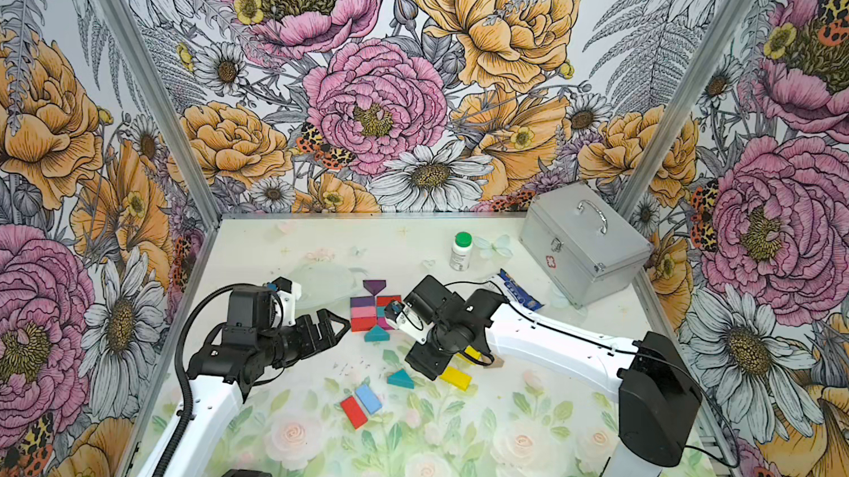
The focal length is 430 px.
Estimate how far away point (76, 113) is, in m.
0.748
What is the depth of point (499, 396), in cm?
90.5
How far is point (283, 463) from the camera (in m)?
0.816
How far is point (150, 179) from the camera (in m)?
0.970
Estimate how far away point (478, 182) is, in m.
1.197
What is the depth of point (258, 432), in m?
0.855
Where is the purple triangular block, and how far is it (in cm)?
(374, 286), 107.1 cm
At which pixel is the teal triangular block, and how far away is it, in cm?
(401, 378), 91.1 cm
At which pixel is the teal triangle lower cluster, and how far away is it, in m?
(376, 334), 0.975 m
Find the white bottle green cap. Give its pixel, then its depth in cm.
(459, 258), 107.7 cm
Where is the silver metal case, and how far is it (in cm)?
(565, 231), 99.3 cm
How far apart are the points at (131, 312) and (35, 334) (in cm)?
23.6
